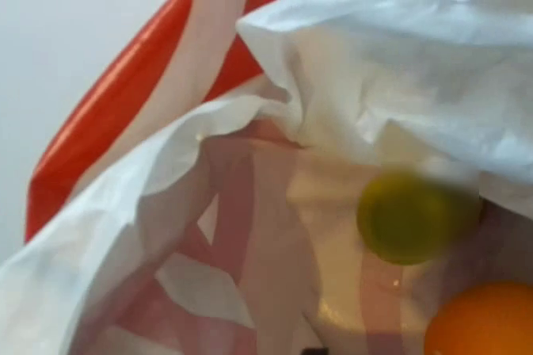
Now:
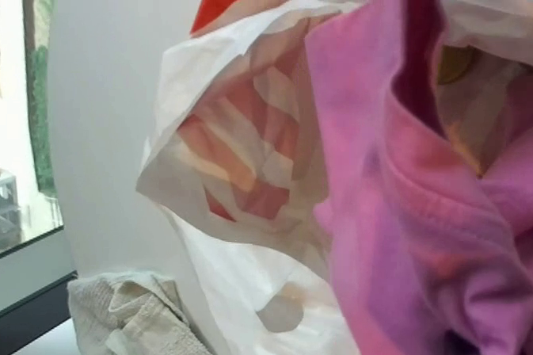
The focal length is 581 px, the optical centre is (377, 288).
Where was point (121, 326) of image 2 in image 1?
out of view
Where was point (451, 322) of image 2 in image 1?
moved
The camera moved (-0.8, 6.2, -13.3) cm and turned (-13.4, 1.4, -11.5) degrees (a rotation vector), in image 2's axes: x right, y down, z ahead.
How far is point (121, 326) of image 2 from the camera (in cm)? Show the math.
Match in image 1: out of view, so can't triangulate
Estimated depth ~ 69.7 cm
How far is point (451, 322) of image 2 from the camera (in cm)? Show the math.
Match in image 1: it moved, so can't triangulate
Estimated depth ~ 13.3 cm
